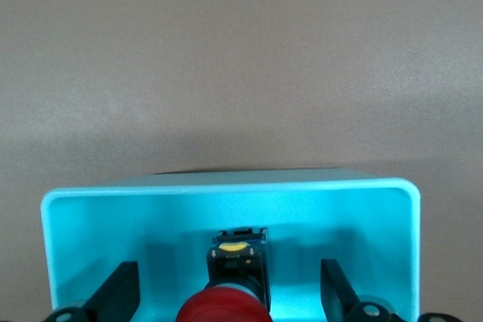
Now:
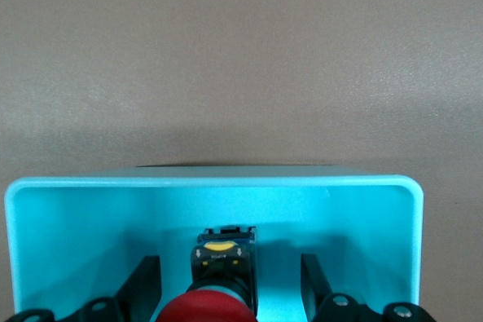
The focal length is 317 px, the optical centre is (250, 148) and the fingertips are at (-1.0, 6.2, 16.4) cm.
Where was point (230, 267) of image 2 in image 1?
[243, 266]
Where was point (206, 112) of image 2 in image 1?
[217, 120]
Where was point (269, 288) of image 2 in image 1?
[280, 284]
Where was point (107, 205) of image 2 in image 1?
[128, 211]
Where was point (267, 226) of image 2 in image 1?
[278, 227]
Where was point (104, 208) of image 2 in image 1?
[126, 214]
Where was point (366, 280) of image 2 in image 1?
[373, 274]
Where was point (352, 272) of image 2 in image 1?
[360, 269]
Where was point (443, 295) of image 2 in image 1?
[450, 290]
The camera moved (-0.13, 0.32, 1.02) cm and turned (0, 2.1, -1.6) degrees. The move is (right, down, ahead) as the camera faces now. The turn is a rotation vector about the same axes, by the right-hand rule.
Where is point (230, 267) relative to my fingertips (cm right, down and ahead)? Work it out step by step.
In image 1: (243, 266)
Lens distortion: small
Without the rotation = (243, 266) rotated by (0, -2.1, 1.6) degrees = (228, 266)
Disparity in x = 228 - 230 = -2 px, too small to triangulate
Depth ≈ 13.4 cm
Right of the camera = (x - centre x) * depth / focal length = (230 - 250) * 13.4 / 317 = -0.8 cm
Down from the camera = (y - centre y) * depth / focal length = (267 - 148) * 13.4 / 317 = 5.0 cm
Offset = (right, down, depth) - fingertips = (-0.8, 5.0, 13.4) - (-1.0, 6.2, 16.4) = (0.2, -1.2, -3.0) cm
Is that point where the fingertips would close? maybe
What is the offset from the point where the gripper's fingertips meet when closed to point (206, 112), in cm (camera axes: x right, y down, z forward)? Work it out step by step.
In image 1: (217, 120)
Lens distortion: small
Without the rotation = (217, 120) rotated by (0, -2.1, 1.6) degrees = (206, 119)
Disparity in y = 119 - 112 = 7 px, too small to triangulate
Depth ≈ 17.3 cm
Right of the camera = (x - centre x) * depth / focal length = (206 - 250) * 17.3 / 317 = -2.4 cm
Down from the camera = (y - centre y) * depth / focal length = (112 - 148) * 17.3 / 317 = -2.0 cm
Offset = (right, down, depth) - fingertips = (-2.4, -2.0, 17.3) - (-1.0, 6.2, 16.4) = (-1.4, -8.2, 0.9) cm
Is that point where the fingertips would close? no
